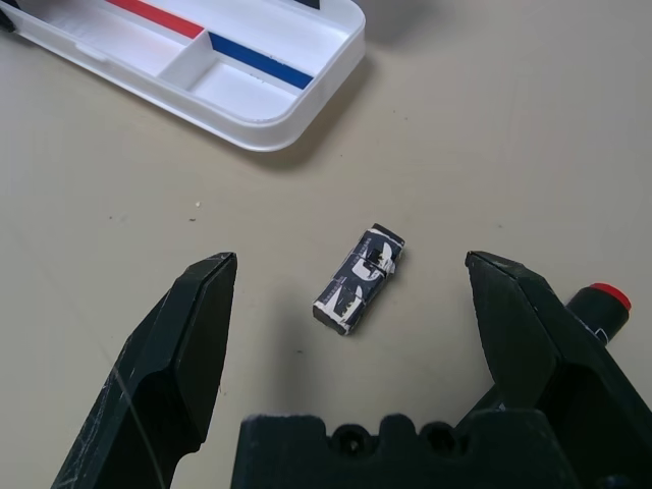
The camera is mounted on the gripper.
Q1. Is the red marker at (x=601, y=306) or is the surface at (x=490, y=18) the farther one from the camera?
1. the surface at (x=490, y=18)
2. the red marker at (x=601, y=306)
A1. 1

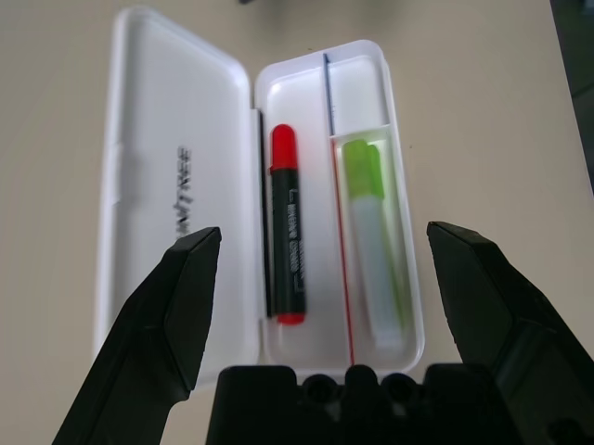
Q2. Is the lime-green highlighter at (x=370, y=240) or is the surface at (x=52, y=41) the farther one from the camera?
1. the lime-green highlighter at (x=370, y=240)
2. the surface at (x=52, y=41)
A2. 2

